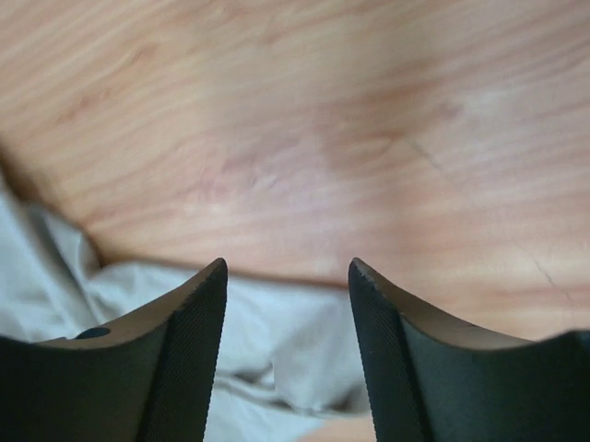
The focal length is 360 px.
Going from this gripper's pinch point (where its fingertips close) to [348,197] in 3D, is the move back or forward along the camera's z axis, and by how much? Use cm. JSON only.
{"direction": "forward", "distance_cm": 5.9}

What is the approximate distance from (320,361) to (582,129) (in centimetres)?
21.3

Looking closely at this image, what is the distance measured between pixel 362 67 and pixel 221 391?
0.942ft

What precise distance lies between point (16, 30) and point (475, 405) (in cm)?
31.5

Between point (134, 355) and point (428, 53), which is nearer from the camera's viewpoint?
point (134, 355)

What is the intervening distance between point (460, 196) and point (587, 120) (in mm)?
62

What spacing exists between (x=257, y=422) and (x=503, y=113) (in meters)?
0.309

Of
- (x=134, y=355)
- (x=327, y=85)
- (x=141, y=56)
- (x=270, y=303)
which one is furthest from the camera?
(x=270, y=303)

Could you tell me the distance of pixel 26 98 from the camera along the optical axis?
253 mm

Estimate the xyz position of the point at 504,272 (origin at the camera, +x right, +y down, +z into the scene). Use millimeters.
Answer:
(120, 29, 198)

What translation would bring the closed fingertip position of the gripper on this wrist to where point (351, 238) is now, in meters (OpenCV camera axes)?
(0.038, -0.008, 0.069)

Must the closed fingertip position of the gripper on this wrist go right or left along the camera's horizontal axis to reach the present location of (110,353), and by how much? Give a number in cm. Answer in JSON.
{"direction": "left", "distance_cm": 2.7}

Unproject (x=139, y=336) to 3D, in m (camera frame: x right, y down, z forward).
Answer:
(-0.031, 0.024, 0.071)

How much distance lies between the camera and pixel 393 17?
16.6 centimetres

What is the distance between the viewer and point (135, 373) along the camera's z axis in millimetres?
63

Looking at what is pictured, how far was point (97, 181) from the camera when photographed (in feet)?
0.864

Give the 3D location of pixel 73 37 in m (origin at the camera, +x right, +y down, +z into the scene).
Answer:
(-0.137, -0.115, 0.222)

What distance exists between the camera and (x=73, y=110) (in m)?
0.245

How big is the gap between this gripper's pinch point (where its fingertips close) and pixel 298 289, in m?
0.101

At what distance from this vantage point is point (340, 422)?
28.8cm

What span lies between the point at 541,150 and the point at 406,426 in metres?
0.152

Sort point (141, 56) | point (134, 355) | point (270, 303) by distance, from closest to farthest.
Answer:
point (134, 355) < point (141, 56) < point (270, 303)

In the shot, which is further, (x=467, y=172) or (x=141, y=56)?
(x=141, y=56)

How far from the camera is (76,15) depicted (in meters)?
0.215

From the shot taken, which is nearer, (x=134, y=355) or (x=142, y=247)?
(x=134, y=355)

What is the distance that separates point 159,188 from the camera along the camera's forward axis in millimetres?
248

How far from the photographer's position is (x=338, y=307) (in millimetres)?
242
